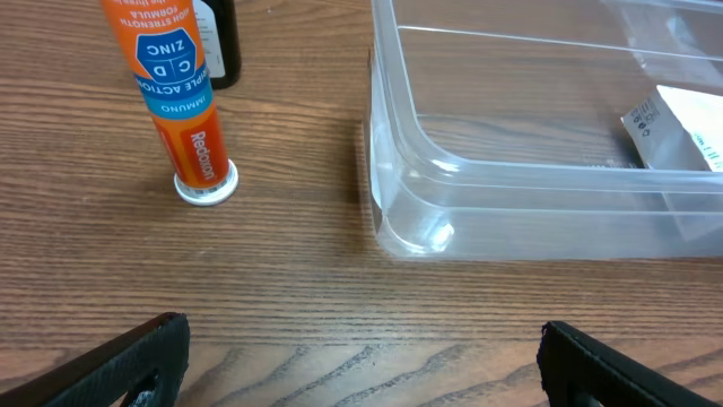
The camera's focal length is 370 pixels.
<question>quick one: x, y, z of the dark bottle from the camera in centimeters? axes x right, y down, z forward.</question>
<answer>(-8.7, -9.5, 22.9)</answer>
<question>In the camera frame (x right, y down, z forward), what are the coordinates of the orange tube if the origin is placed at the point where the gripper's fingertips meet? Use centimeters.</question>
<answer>(-6.7, -9.1, 2.2)</answer>
